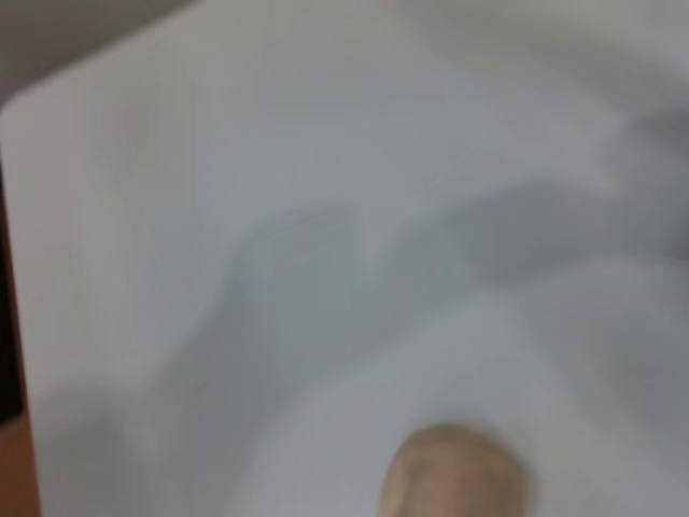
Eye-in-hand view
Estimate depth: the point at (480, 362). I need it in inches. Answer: Somewhere near 12.6 inches.
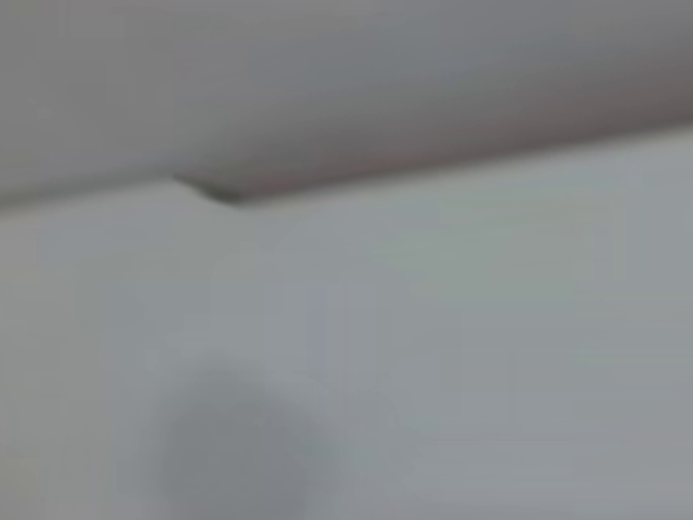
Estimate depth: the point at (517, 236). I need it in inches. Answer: Somewhere near 20.9 inches.
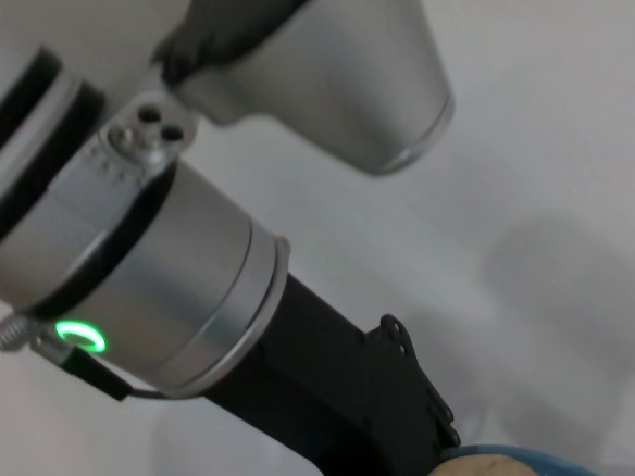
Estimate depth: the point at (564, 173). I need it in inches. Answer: Somewhere near 16.4 inches.
